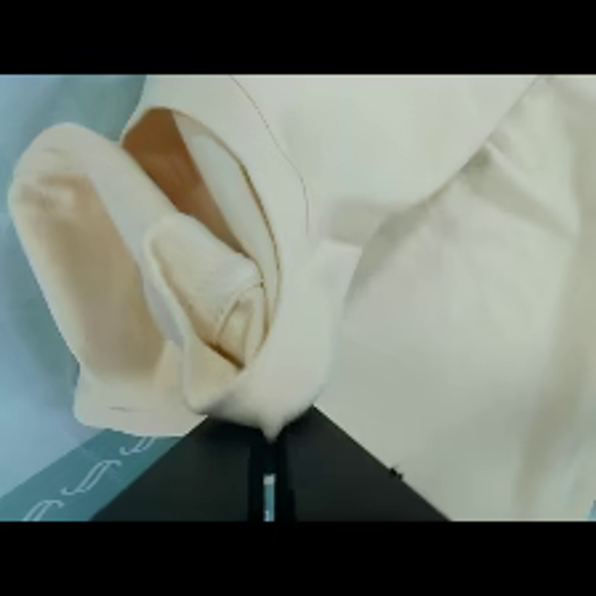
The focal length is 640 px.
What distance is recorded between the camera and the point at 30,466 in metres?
0.32

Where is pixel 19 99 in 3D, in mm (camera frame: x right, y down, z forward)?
(-116, -94, 289)

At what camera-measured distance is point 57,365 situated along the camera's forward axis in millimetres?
316

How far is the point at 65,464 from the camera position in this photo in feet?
1.07

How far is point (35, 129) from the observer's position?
29.4 centimetres

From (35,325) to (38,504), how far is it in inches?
3.64

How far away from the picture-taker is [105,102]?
0.30 metres

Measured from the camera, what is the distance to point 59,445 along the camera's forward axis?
1.062 feet

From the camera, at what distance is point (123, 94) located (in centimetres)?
30.5

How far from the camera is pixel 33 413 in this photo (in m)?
0.32

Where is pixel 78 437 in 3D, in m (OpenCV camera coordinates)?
(-0.102, 0.066, 0.327)

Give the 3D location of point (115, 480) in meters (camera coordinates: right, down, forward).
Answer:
(-0.085, 0.091, 0.337)

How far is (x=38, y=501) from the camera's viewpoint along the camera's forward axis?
1.063 ft
